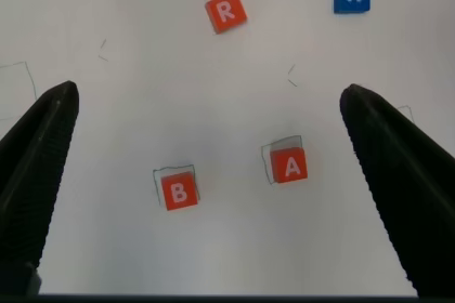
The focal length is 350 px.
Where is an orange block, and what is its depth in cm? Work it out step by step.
Pixel: (180, 193)
Endpoints: (176, 175), (183, 207)
Size in pixels = √((183 − 176)² + (207 − 175)²) = 33 px
Real size ≈ 3.1 cm
Depth = focal length × real size / size in pixels = 350 × 3.1 / 33 = 32.9 cm
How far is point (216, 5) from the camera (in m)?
0.32
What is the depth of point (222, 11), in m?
0.32
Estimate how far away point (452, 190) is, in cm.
7.9
